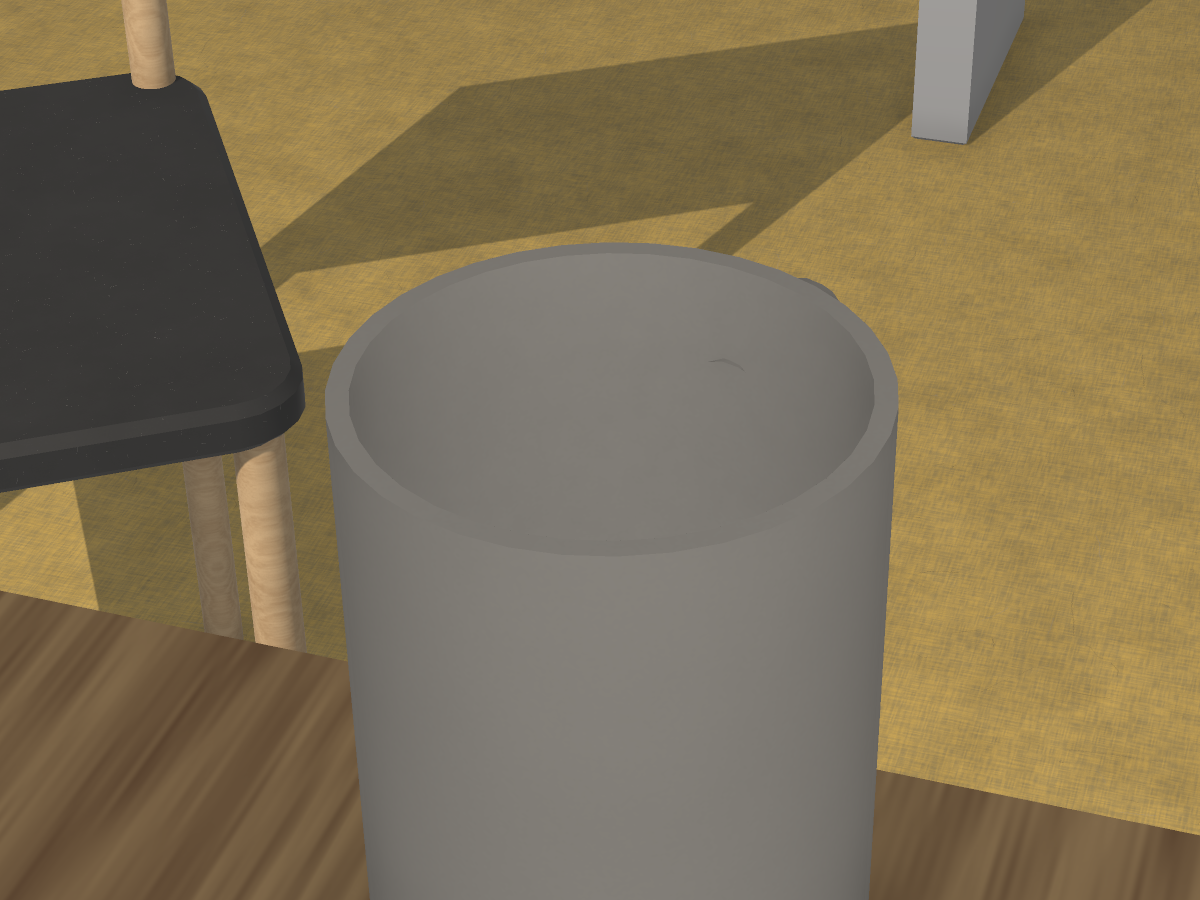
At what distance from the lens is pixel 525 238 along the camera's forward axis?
238.6cm

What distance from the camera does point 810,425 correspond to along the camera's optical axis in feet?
1.140

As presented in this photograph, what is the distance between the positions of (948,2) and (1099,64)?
29.6 centimetres

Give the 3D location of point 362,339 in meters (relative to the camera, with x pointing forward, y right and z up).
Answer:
(0.331, -0.031, 0.014)

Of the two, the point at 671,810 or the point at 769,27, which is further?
the point at 769,27

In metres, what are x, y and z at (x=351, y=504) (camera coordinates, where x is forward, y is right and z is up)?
(0.311, -0.030, -0.007)

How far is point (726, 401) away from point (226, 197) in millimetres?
1181

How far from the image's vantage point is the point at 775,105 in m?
2.604

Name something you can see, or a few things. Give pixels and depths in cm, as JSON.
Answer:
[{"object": "mug", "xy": [625, 651], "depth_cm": 29.9}]

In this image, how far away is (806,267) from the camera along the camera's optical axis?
233.4 centimetres

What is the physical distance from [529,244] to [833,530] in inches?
82.08

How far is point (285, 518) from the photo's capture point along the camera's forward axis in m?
1.373

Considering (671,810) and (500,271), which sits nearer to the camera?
(671,810)

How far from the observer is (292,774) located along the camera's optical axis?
0.409m

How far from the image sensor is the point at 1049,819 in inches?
15.64

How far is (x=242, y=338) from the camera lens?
1.374m

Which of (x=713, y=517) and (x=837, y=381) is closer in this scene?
(x=837, y=381)

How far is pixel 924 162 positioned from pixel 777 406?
2.184 meters
